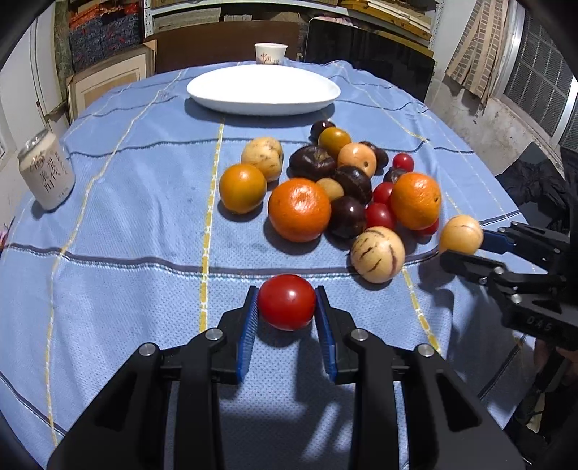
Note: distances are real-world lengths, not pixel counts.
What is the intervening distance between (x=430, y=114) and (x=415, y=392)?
1.936ft

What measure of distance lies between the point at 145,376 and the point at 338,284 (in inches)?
5.26

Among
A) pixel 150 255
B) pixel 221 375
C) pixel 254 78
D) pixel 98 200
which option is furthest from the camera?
pixel 254 78

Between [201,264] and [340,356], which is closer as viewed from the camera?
[340,356]

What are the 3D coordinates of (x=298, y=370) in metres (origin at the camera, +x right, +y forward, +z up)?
(0.008, 0.119, -0.080)

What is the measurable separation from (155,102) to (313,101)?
0.301m

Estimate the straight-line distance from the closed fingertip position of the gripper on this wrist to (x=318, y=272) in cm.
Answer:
3.9

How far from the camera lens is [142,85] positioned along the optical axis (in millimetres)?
393

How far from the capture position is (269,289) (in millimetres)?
108

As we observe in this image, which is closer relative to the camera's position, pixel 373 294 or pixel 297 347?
pixel 297 347

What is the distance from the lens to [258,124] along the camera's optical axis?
0.870ft

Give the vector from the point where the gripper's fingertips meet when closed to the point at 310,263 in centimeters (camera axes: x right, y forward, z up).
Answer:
(1.8, 3.2, 1.6)

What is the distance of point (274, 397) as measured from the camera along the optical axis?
10.7 cm

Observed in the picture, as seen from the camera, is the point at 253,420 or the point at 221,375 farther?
the point at 253,420

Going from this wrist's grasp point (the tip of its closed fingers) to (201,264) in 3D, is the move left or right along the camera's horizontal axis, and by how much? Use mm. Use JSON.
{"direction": "left", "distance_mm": 61}

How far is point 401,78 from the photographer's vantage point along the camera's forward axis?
4.510 feet

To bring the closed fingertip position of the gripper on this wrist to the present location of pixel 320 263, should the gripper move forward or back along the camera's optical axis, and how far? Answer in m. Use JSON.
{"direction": "forward", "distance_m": 0.033}

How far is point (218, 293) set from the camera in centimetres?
14.1

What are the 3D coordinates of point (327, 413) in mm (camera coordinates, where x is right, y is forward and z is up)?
(25, 103, -106)

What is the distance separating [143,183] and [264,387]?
0.696 feet

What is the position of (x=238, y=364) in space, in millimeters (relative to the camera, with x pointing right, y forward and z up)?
(-16, 66, -43)

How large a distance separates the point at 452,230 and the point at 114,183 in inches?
12.74

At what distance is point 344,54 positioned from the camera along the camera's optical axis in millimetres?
1949

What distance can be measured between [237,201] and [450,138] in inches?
18.85

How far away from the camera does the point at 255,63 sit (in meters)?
0.478

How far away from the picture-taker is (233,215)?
0.179 meters

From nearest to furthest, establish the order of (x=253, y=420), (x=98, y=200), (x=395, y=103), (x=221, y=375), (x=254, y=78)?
(x=221, y=375) → (x=253, y=420) → (x=98, y=200) → (x=254, y=78) → (x=395, y=103)
